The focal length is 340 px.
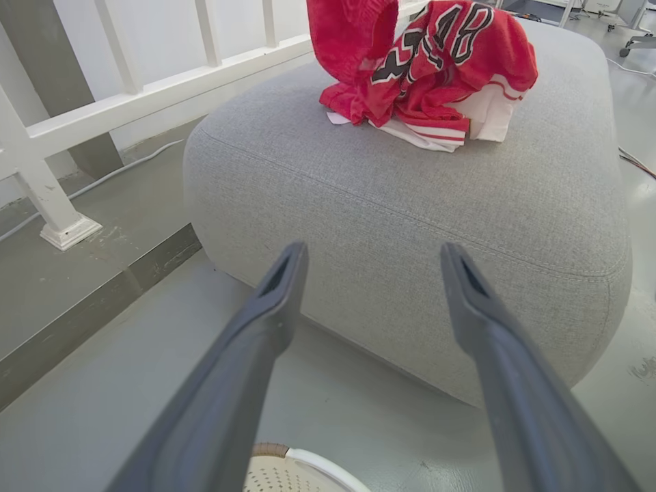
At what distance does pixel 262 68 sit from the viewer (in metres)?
0.83

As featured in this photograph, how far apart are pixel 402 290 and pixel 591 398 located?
1.461 feet

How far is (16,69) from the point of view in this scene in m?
0.66

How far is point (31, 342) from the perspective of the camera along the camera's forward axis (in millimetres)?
491

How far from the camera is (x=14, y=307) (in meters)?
0.52

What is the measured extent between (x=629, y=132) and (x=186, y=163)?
5.656 ft

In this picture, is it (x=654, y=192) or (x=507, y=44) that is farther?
(x=654, y=192)

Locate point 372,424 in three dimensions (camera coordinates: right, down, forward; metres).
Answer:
(0.065, 0.259, 0.483)

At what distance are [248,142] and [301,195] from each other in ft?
0.32

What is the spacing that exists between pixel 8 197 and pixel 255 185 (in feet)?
2.09

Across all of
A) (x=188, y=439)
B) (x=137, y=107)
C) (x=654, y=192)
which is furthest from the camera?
(x=654, y=192)

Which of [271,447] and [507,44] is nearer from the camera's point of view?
[507,44]

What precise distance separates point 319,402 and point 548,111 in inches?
20.71

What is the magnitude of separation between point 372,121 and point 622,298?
30.6 centimetres

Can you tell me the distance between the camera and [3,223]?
65.3 cm

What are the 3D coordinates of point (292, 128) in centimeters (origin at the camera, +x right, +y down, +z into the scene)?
(-4.0, -13.6, 38.6)

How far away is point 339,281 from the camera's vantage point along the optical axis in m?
0.38

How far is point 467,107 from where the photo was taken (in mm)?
336

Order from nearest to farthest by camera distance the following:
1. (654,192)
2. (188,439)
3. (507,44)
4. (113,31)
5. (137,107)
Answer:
(188,439), (507,44), (113,31), (137,107), (654,192)

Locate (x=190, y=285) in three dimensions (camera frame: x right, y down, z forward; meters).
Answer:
(-0.255, 0.073, 0.649)

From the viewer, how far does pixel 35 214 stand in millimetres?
666

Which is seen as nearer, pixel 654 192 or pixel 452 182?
pixel 452 182

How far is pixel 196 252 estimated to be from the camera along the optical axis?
70.4 cm
